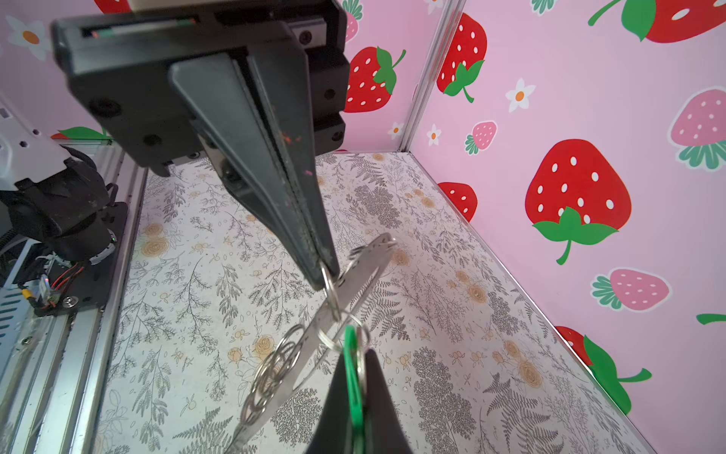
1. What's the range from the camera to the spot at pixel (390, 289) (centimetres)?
around 49cm
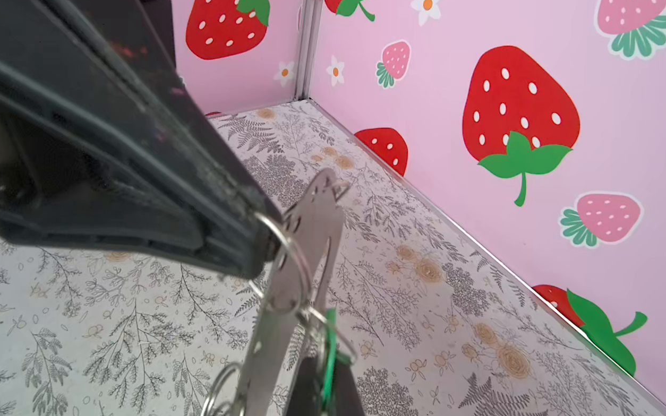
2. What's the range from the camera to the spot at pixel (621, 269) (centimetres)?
around 49cm
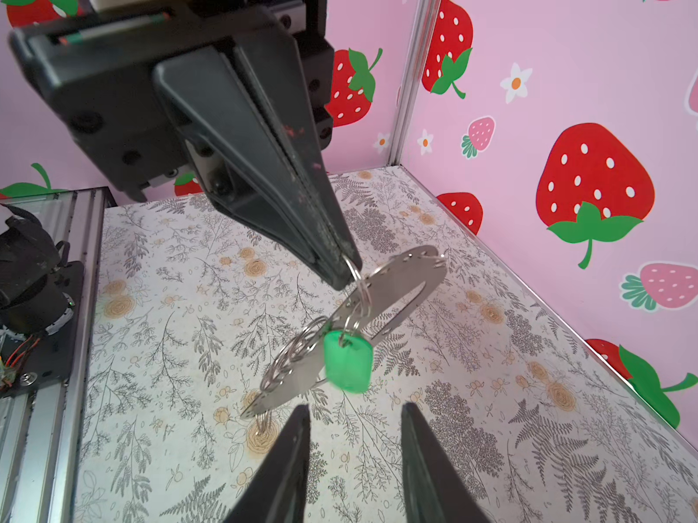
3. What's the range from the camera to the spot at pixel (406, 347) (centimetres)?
around 46cm
